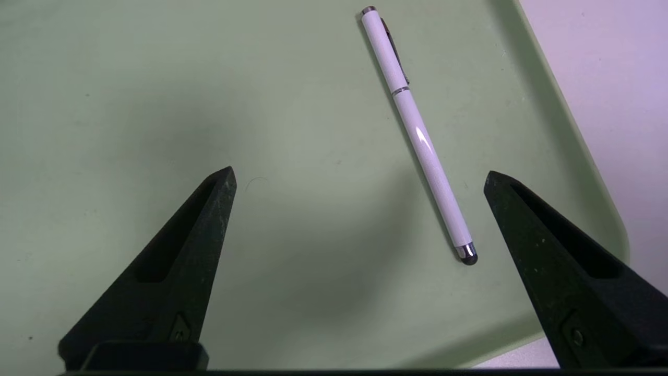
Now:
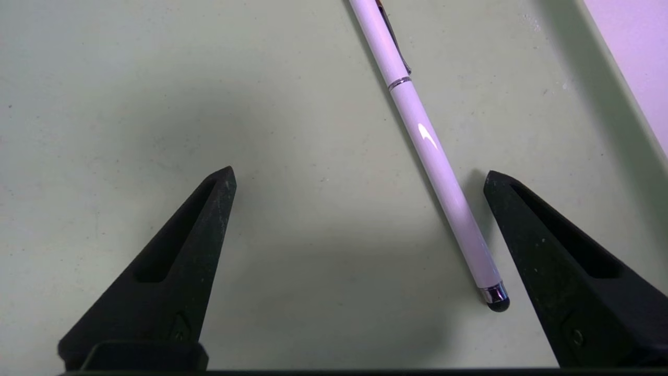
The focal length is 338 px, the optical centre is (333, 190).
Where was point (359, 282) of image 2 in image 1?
[365, 242]
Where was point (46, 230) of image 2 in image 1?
[111, 195]
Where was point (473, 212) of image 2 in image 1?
[454, 192]
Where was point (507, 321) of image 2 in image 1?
[476, 273]
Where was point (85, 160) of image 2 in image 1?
[145, 140]
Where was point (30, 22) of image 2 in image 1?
[102, 27]
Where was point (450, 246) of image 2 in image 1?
[434, 216]
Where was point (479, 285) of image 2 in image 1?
[455, 245]
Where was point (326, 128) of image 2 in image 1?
[343, 122]
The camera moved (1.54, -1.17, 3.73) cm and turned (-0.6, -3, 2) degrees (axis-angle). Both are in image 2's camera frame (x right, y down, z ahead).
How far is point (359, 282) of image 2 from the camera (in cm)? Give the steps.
Same point in image 1: (365, 242)
Lens distortion: small
Corrected for the turn = (365, 242) rotated by (0.6, 3, -2) degrees = (385, 237)
Disparity in y = 237 - 282 = -45 px
Pixels from centre = 237 - 190 = 47 px
Depth = (focal length × move down - pixels from centre × move ahead) / disparity = (338 × (-1.17) - 47 × 3.73) / (-45) = (-395.46 - 175.31) / (-45) = -570.77 / (-45) = 12.7 cm
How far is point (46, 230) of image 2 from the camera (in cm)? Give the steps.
Same point in image 1: (111, 195)
Lens distortion: small
Corrected for the turn = (111, 195) rotated by (0.6, 3, -2) degrees = (136, 199)
Disparity in x = 136 - 46 = 90 px
Pixels from centre = 136 - 333 = -197 px
Depth = (focal length × move right - pixels from centre × move ahead) / disparity = (338 × 1.54 - (-197) × 3.73) / 90 = (520.52 - (-734.81)) / 90 = 1255.33 / 90 = 13.9 cm
